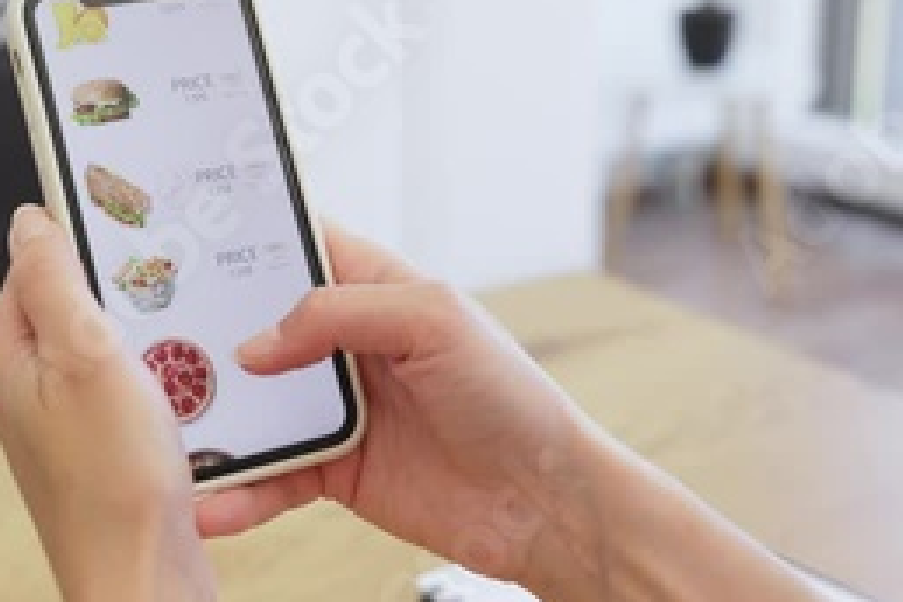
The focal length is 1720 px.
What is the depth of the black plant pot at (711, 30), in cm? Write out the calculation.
Edge pixels: (708, 1), (708, 68)
Real size ≈ 13.9 cm
Apparent size = 68 - 1 = 67 px
Distance = focal length · real size / apparent size = 1720 · 13.9 / 67 = 356.8 cm
